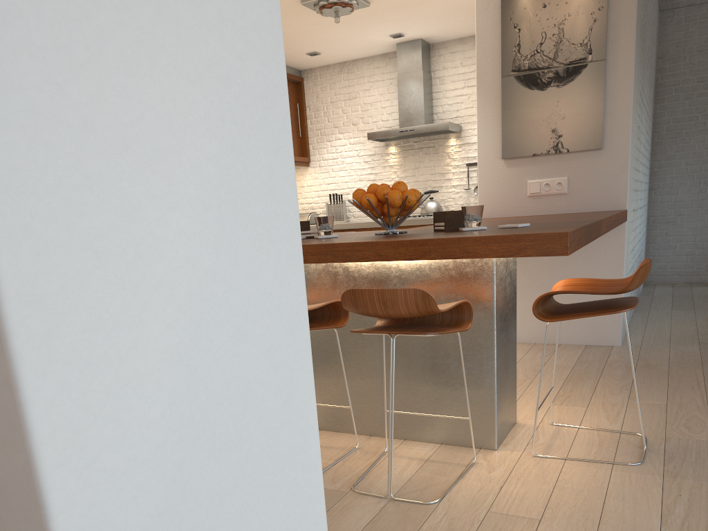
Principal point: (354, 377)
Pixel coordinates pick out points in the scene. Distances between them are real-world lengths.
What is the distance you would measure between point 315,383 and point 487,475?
3.19 ft

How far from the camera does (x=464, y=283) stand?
2443mm

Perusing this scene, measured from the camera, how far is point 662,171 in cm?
665

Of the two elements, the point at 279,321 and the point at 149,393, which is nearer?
the point at 149,393

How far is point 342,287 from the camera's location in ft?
8.88

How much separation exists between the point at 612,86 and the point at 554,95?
35 centimetres

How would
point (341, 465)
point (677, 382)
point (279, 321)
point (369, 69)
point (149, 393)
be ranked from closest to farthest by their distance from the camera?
point (149, 393)
point (279, 321)
point (341, 465)
point (677, 382)
point (369, 69)

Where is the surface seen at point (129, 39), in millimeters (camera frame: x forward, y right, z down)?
(561, -209, -315)

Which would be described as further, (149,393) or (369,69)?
(369,69)

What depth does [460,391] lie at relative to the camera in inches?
101

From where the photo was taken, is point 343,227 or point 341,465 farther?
point 343,227

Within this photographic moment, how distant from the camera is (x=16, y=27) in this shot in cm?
47

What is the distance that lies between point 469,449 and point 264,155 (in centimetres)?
204

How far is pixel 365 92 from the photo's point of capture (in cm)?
733

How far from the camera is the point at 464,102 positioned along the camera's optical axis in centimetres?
684

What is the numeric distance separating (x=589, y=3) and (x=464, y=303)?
8.94ft

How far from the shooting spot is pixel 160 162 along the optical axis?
0.60 metres

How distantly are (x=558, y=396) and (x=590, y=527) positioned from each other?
140 cm

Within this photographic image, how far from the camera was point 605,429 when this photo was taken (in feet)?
8.95

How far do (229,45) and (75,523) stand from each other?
1.77 feet

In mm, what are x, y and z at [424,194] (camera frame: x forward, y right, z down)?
(6874, 808, -2090)

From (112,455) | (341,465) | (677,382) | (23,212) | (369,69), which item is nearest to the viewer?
(23,212)

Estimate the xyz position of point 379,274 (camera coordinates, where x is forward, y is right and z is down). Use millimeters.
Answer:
(2606, 109, -445)
